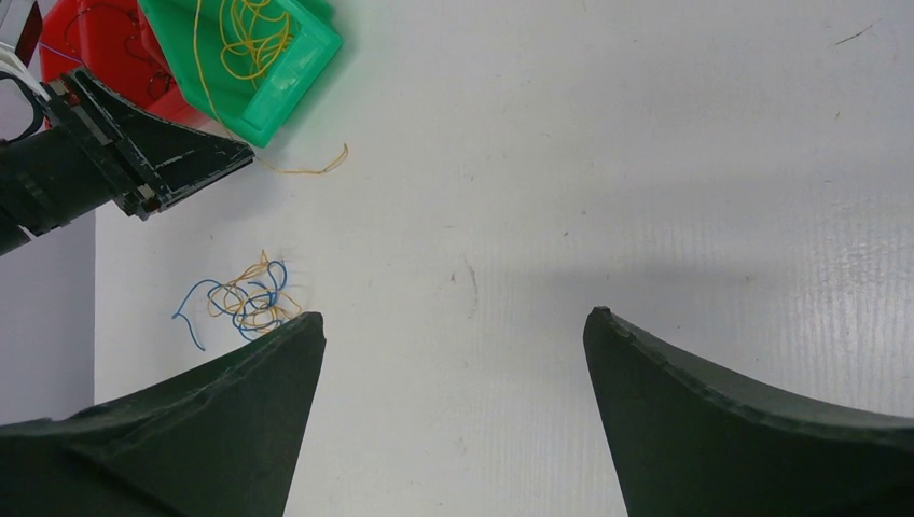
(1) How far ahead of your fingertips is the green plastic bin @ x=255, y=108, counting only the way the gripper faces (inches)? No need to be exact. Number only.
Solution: 10
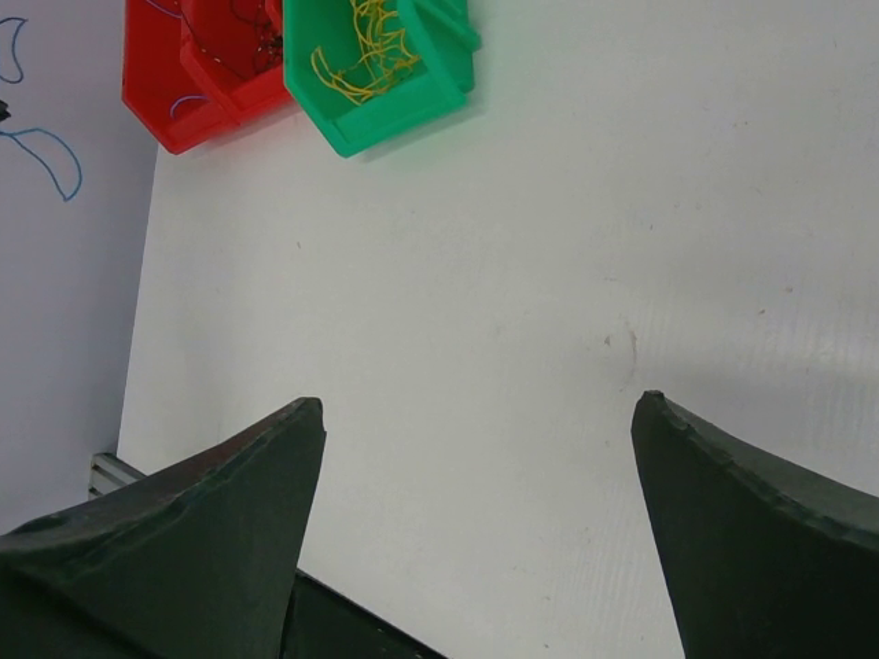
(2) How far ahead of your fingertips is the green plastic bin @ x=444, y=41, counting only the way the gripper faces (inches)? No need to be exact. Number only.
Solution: 12
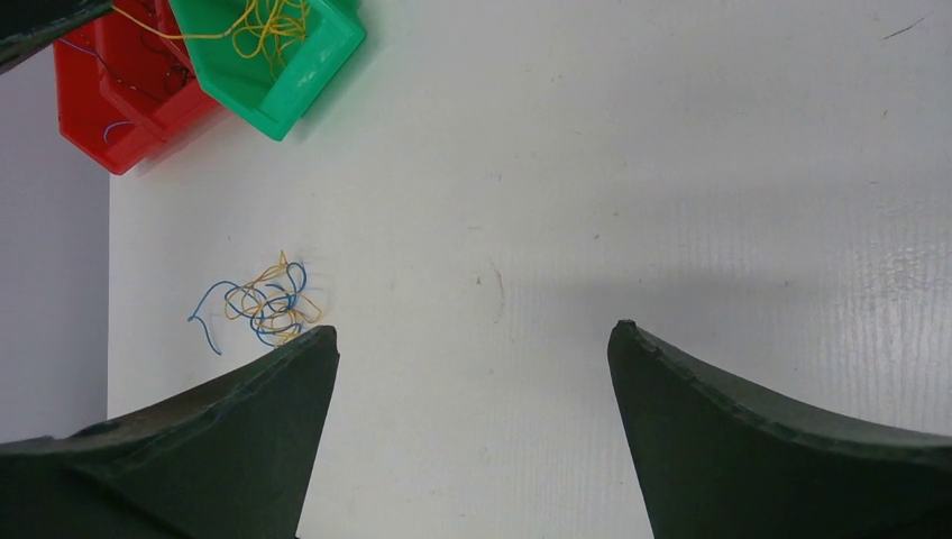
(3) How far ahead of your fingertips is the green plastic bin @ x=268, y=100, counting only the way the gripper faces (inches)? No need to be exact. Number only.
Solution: 10
